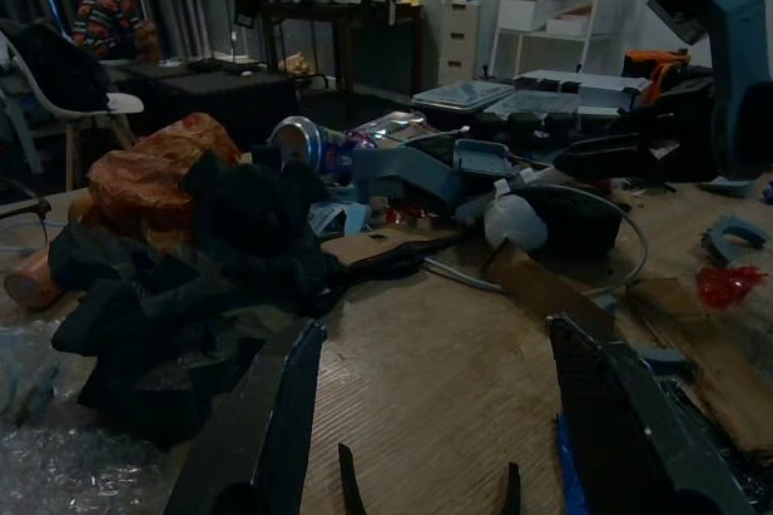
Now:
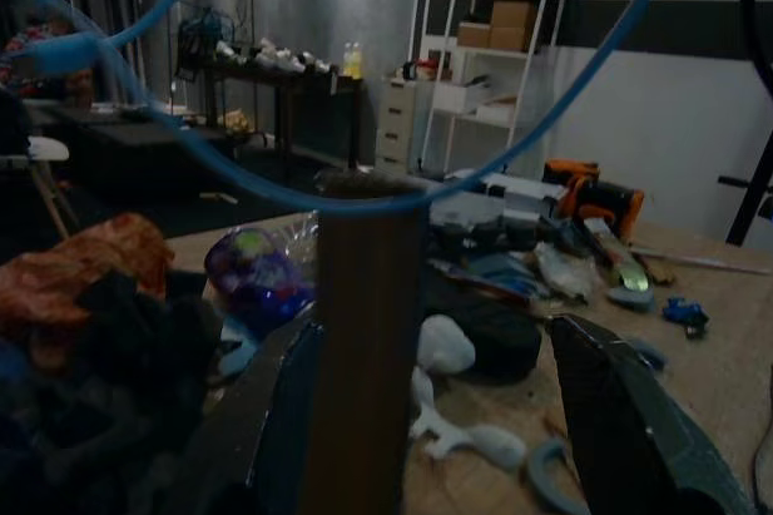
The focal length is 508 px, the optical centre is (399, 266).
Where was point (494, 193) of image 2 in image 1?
[567, 90]
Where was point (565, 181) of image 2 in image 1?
[648, 72]
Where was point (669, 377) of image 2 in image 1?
[770, 255]
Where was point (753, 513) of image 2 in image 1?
on the gripper
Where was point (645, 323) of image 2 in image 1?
[743, 206]
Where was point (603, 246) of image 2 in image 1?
hidden
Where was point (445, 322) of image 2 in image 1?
[516, 201]
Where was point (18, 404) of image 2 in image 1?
[113, 259]
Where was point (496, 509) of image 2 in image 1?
hidden
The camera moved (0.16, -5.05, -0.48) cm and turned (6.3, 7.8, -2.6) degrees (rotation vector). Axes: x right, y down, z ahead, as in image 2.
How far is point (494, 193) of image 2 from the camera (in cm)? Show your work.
Match in image 1: (567, 90)
Lens distortion: small
With the camera's turn undone = (567, 90) rotated by (-6.3, -7.8, 2.6) degrees = (495, 161)
Shift in y = 161 - 193 = -32 px
Pixels from centre = 161 - 266 = -105 px
Depth = (focal length · move down - pixels from centre · move ahead) / shift = (508 · (-5.05) - (-105) · (-0.48)) / (-32) = (-2565.4 - 50.4) / (-32) = -2615.8 / (-32) = 81.7 cm
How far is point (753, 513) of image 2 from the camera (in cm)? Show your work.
Match in image 1: it moves with the camera, so can't triangulate
Depth ≈ 6.2 cm
